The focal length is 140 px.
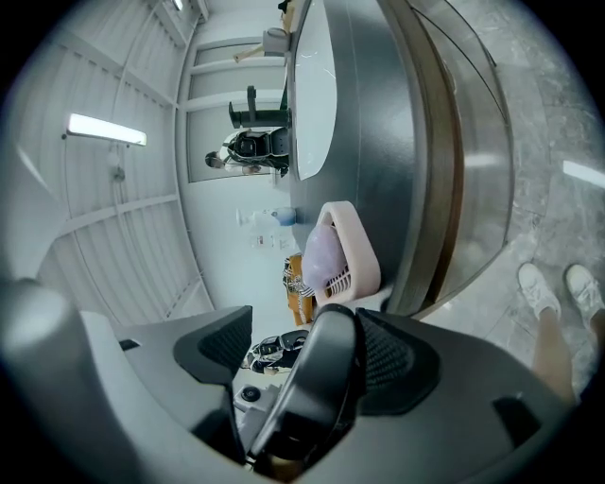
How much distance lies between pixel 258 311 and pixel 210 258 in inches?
74.62

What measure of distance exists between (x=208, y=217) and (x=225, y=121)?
200.1 cm

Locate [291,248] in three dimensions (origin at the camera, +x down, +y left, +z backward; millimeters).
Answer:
(129, 212, -2823)

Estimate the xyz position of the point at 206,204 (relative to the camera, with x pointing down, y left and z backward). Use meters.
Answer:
(-0.756, 1.946, -2.526)

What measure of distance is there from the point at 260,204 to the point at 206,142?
172.0 cm

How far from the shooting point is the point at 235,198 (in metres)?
2.62

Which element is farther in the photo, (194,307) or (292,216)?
(194,307)

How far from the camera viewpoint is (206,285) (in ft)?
10.12

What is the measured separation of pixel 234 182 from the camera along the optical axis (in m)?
2.51

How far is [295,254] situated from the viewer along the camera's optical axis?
3.24m

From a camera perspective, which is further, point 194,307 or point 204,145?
point 194,307

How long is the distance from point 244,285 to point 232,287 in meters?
0.34

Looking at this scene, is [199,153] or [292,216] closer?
[292,216]

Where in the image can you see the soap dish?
(355, 255)

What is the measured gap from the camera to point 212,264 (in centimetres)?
294.5

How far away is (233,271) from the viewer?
310.2 cm

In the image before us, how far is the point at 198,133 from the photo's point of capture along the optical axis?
205.2 cm

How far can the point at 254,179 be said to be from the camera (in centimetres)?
256.0
